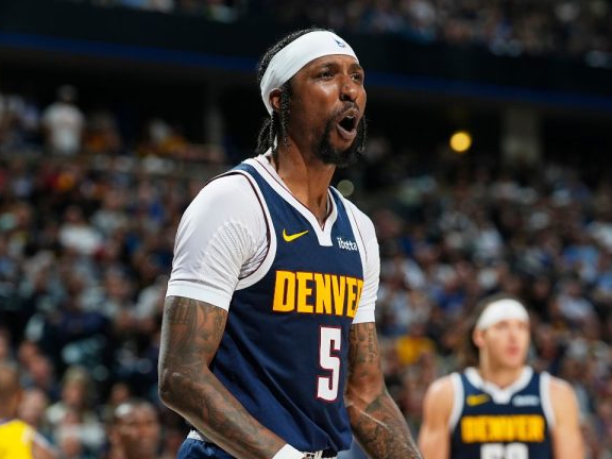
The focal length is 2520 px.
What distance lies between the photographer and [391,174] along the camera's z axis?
46322mm

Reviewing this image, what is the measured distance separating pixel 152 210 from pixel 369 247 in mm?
25848

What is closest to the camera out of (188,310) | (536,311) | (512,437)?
(188,310)

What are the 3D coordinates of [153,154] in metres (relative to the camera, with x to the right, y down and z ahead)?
(-2.51, -1.23, 41.46)

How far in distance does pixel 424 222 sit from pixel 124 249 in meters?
12.1

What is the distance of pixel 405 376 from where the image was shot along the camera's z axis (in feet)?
87.1

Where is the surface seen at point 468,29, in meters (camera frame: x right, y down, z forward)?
(3.26, -4.03, 50.74)

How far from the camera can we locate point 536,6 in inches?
2139

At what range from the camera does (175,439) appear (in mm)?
21900

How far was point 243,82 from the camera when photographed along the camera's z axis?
166ft

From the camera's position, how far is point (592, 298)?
127ft

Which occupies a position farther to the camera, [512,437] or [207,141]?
[207,141]

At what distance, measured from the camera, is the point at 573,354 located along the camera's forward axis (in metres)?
33.8

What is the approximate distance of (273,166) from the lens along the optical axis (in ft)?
25.9

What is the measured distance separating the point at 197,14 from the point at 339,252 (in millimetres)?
38397

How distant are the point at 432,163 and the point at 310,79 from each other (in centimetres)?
4184

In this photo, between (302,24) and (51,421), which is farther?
(302,24)

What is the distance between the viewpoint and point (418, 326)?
103 ft

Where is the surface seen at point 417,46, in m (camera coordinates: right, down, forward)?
(2.16, -3.57, 49.08)

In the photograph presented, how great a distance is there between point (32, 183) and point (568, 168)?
2305 cm

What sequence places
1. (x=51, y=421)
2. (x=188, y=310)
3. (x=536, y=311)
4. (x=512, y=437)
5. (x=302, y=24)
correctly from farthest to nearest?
(x=302, y=24) → (x=536, y=311) → (x=51, y=421) → (x=512, y=437) → (x=188, y=310)

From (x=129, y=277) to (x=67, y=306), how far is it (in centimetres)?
339
